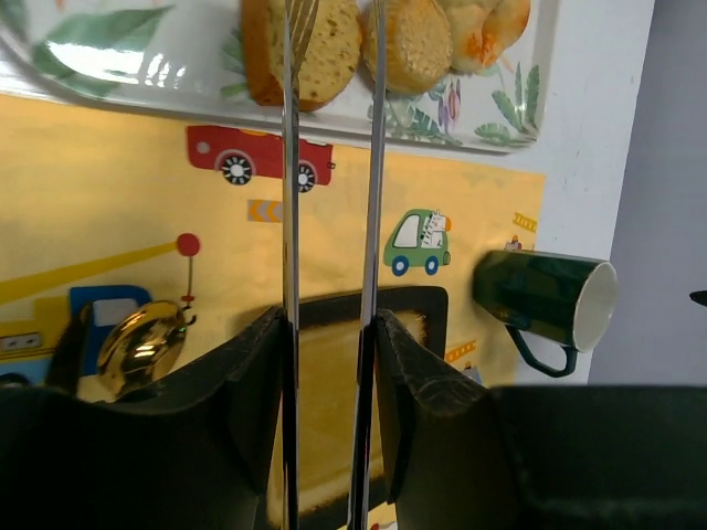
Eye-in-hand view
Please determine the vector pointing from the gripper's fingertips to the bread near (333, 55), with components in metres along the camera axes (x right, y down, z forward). (-0.002, -0.144, 0.108)
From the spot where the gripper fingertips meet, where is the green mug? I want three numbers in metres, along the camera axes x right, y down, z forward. (0.187, 0.007, 0.219)
